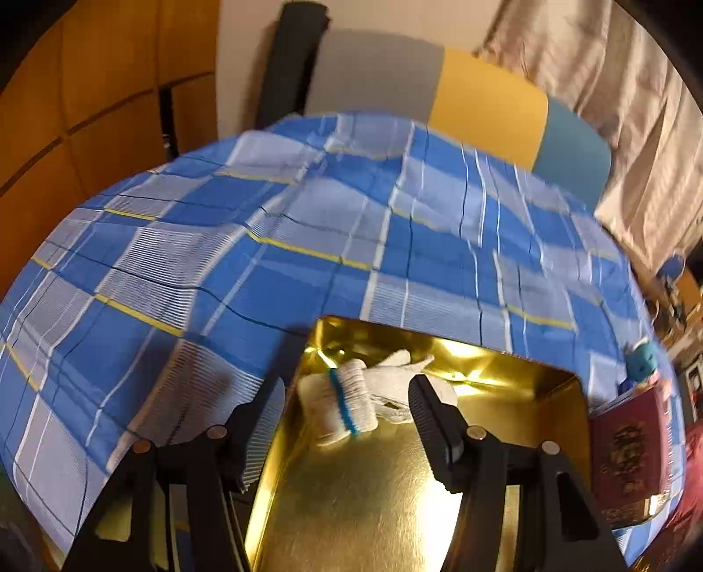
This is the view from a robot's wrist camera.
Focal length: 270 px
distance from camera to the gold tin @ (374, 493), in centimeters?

17.2 centimeters.

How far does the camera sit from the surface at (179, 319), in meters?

0.237 meters.

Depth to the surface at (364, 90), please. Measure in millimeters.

614 millimeters.

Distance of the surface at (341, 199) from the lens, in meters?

0.378 meters.

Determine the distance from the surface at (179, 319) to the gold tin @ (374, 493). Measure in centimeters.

23.9 centimeters.

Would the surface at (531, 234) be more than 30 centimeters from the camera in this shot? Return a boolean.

True

